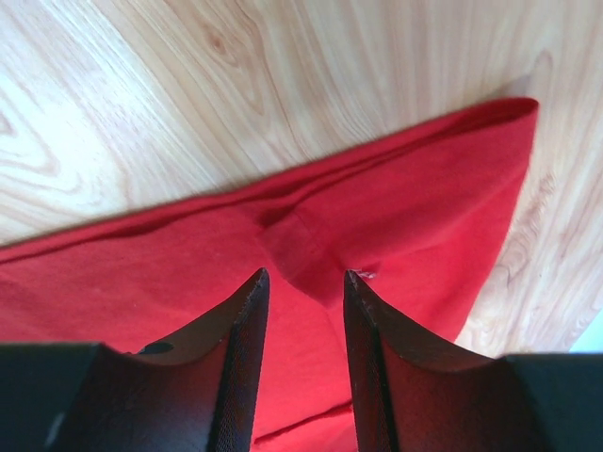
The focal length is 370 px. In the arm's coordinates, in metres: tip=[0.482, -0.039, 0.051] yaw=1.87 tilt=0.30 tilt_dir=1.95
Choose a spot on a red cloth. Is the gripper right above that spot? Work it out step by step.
Red cloth: at (409, 209)
Spot straight below the gripper: (287, 229)
Gap right in the image ≈ 0.058 m
Gap up in the image ≈ 0.001 m
Image right, in the arm's axes = (cos(yaw), sin(yaw)) = (cos(1.87), sin(1.87)) = (-0.295, 0.956)
Image up, in the arm's axes = (-sin(yaw), cos(yaw)) = (-0.956, -0.295)
Move = gap right * image right + gap up * image up = 0.058 * (-0.295, 0.956) + 0.001 * (-0.956, -0.295) = (-0.018, 0.055) m
New position = tip + move = (0.482, -0.039) + (-0.018, 0.055) = (0.464, 0.016) m
Distance to move = sqrt((-0.018)^2 + 0.055^2) = 0.058 m
Lined up (within 0.02 m)? 0.058 >= 0.02, so no
